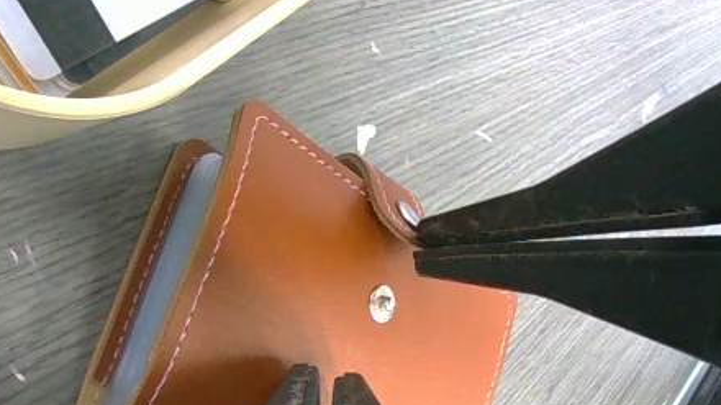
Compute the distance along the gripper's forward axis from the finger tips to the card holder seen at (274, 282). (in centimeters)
1 centimeter
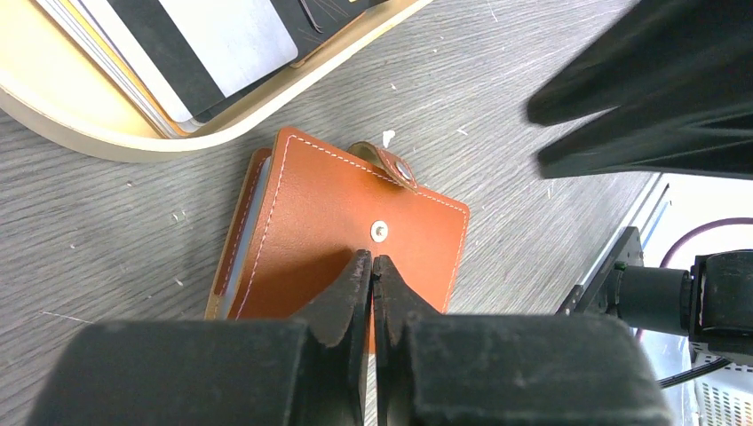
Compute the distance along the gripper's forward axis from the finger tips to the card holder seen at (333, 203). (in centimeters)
1 centimeter
